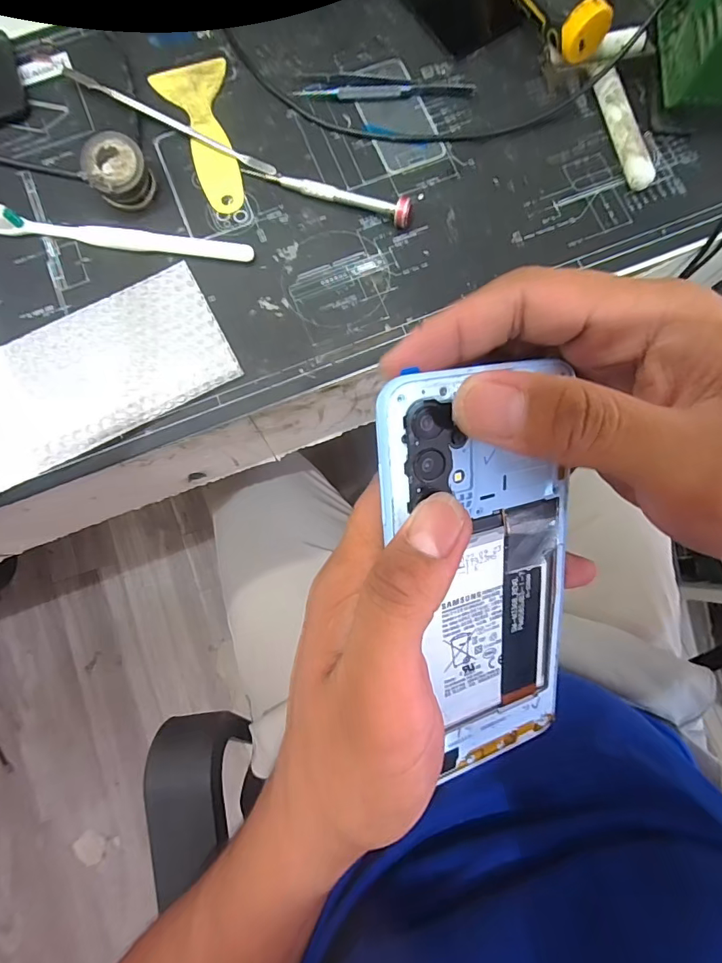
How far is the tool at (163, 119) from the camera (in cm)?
31.9
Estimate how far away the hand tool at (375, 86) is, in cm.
32.5
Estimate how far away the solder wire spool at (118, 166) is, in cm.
30.1
